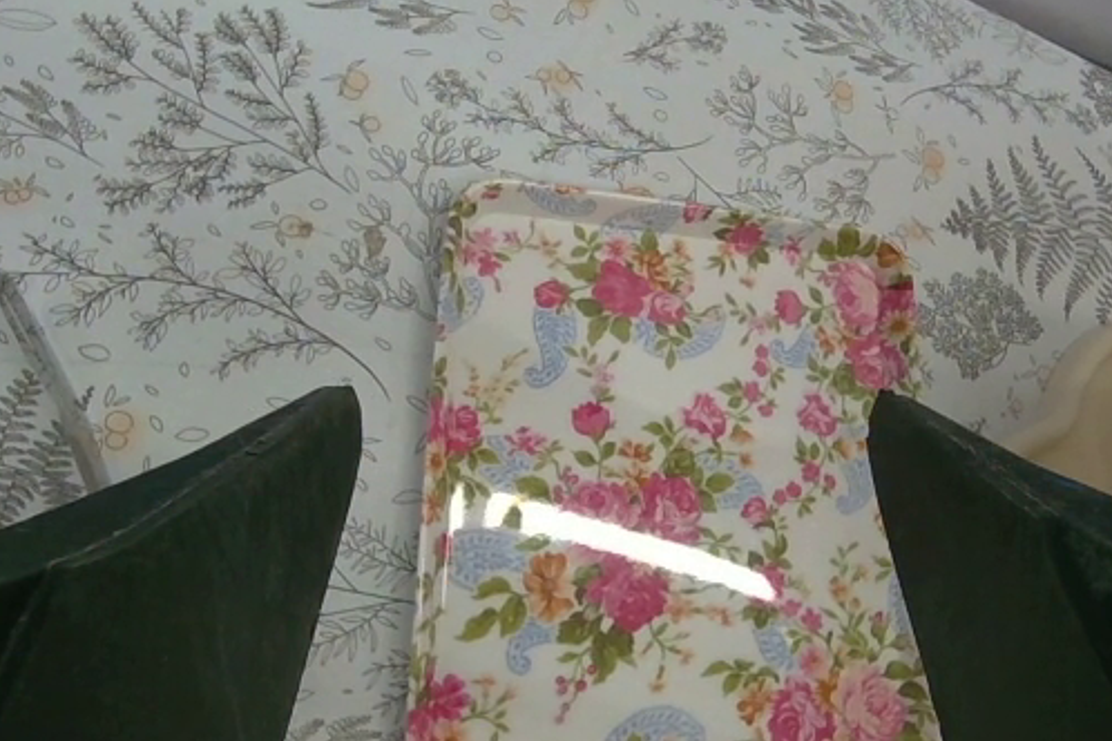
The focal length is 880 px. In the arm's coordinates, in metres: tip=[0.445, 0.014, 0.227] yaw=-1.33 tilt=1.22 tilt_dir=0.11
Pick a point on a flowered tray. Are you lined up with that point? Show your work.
Flowered tray: at (664, 646)
Where the gripper would land if lowered straight down: (452, 515)
Error right in the image ≈ 0.085 m
Error up in the image ≈ -0.048 m
Image right, in the arm's axes = (cos(yaw), sin(yaw)) = (cos(-1.33), sin(-1.33)) = (0.238, -0.971)
Image up, in the arm's axes = (-sin(yaw), cos(yaw)) = (0.971, 0.238)
Move = error right · image right + error up · image up = 0.085 · (0.238, -0.971) + (-0.048) · (0.971, 0.238) = (-0.026, -0.094) m
New position = tip + move = (0.445, 0.014) + (-0.026, -0.094) = (0.419, -0.080) m
Distance to move = √((-0.026)² + (-0.094)²) = 0.098 m
Lined up (within 0.02 m)? 0.098 ≥ 0.02, so no
